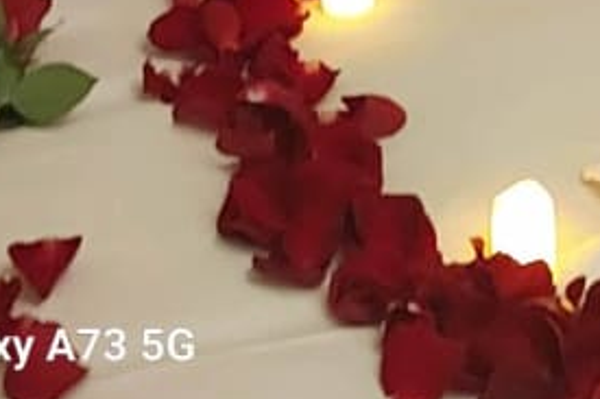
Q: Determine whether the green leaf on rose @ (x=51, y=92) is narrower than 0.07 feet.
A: No.
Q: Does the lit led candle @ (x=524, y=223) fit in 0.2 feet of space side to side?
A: Yes.
